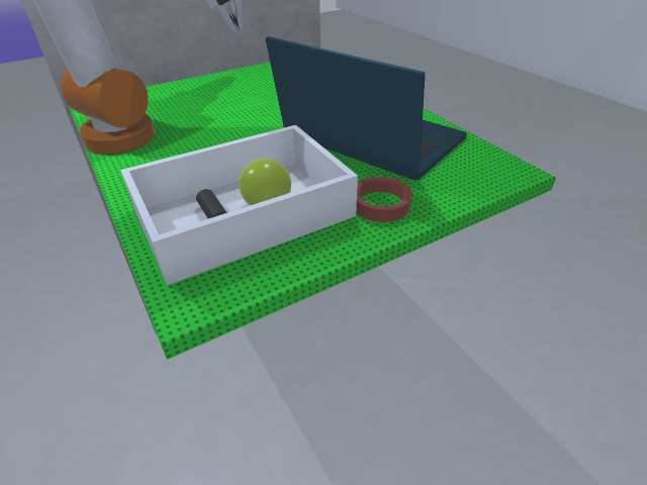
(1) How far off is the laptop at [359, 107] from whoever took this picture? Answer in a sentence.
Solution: The distance from the camera to the laptop at [359, 107] is 75.0 centimetres.
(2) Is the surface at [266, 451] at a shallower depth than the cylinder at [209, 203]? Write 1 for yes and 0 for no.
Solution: 0
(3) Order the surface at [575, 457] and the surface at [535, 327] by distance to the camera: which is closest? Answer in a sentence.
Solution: When the surface at [575, 457] and the surface at [535, 327] are compared by distance to the camera, the closer is the surface at [575, 457].
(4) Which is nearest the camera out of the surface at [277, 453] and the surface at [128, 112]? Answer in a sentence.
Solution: Depth-wise, of the surface at [277, 453] and the surface at [128, 112], the nearer is the surface at [128, 112].
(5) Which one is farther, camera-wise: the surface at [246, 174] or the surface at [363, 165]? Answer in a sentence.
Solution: Seen from the camera, of the surface at [246, 174] and the surface at [363, 165] the further one is the surface at [363, 165].
